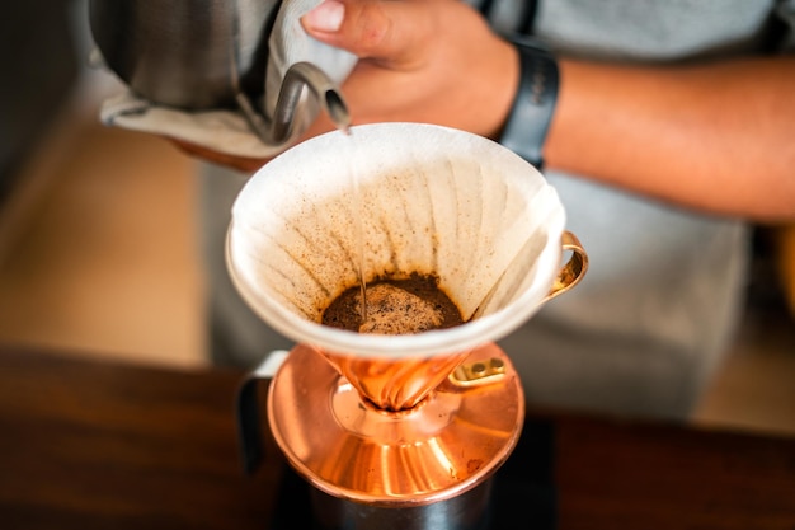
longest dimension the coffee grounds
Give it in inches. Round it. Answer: ~2 inches
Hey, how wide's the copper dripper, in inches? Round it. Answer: ~5 inches
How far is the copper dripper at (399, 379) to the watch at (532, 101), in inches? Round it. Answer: ~8 inches
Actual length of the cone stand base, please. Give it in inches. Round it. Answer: ~4 inches
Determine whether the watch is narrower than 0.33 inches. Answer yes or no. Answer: no
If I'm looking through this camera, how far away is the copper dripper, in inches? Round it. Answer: ~19 inches
